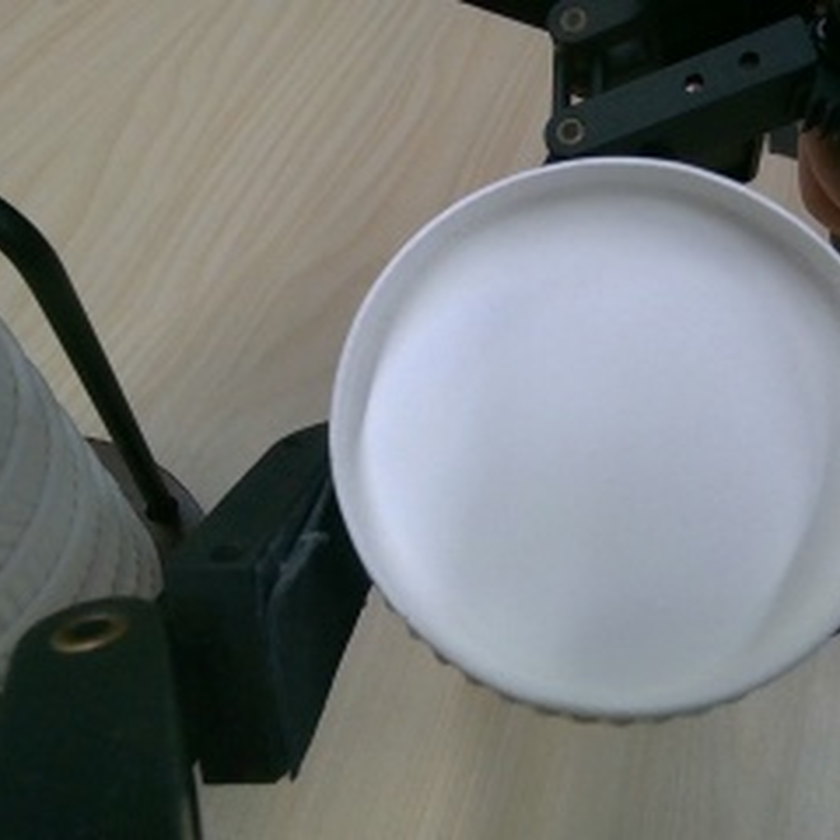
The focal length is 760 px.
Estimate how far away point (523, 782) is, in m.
0.207
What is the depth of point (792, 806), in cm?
21.6
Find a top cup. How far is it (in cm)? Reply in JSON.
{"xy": [621, 449], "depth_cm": 7.8}
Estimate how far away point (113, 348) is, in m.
0.255
